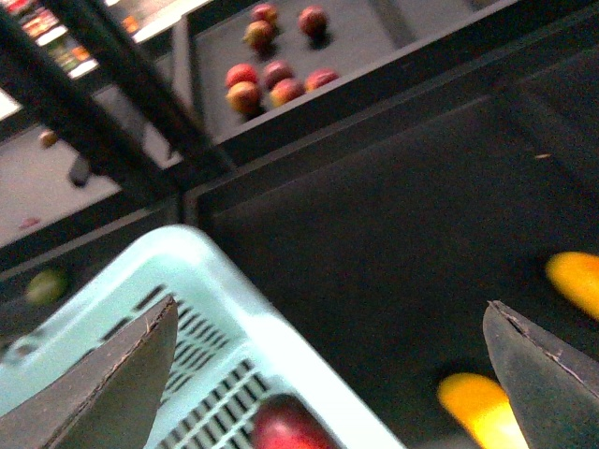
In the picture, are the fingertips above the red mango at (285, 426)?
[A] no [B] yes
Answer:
B
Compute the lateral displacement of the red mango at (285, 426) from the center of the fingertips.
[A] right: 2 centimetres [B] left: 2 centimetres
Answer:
B
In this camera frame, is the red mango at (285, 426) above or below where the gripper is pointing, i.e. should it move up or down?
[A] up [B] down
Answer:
B
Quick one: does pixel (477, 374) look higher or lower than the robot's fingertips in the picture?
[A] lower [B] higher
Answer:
A
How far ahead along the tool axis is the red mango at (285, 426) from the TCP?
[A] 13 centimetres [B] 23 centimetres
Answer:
A
